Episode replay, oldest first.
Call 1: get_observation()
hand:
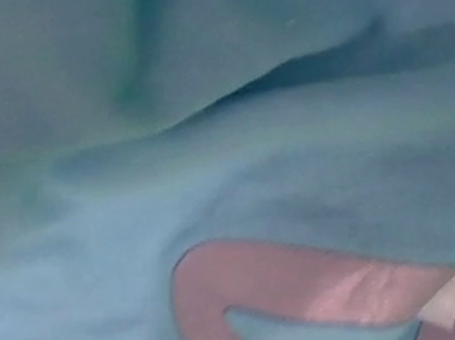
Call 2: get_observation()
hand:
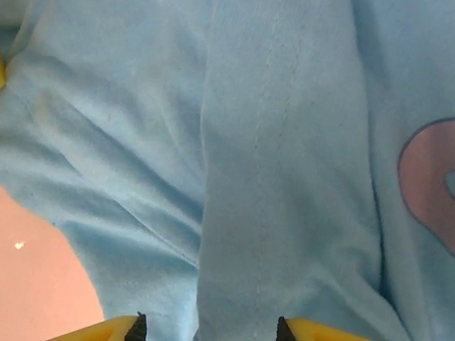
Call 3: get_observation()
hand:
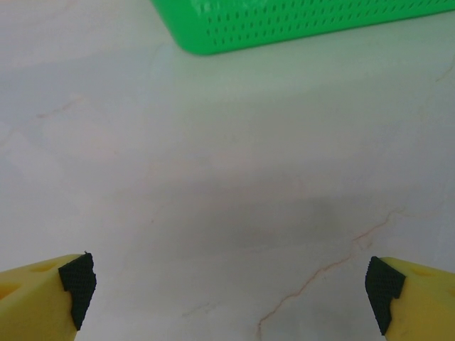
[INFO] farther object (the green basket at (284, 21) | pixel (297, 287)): green basket at (284, 21)
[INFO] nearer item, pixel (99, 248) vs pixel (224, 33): pixel (99, 248)
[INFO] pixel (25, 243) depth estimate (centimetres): 19.1
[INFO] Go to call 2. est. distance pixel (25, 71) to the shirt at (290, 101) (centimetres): 9.5
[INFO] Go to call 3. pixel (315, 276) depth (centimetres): 15.7
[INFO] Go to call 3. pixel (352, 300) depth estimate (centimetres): 14.9
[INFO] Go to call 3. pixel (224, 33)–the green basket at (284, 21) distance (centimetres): 5.2
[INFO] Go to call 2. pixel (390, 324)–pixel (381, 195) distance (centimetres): 3.4
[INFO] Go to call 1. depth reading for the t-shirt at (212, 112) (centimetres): 14.4
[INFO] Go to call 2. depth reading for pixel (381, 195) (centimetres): 10.7
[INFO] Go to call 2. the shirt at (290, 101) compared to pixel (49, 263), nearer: shirt at (290, 101)
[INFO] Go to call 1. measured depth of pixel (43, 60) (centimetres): 14.8
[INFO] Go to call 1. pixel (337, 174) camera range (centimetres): 14.0
